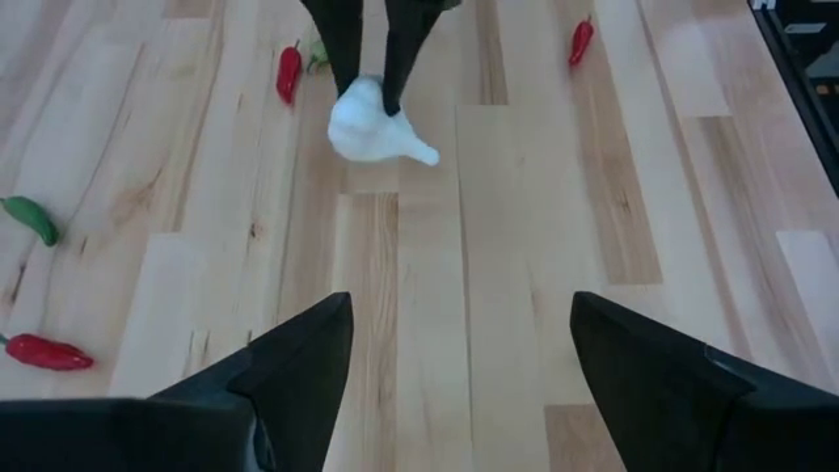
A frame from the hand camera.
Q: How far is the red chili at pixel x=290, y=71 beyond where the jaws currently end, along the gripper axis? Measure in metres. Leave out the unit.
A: 0.270
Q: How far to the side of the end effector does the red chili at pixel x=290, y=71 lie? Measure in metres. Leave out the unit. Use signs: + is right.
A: -0.119
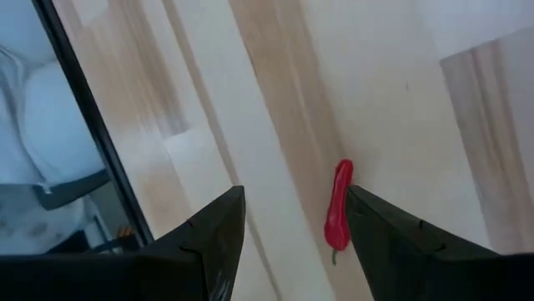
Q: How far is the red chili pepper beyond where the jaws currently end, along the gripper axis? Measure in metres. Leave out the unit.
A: 0.037
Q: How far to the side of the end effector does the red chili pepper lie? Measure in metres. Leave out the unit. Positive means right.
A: 0.028
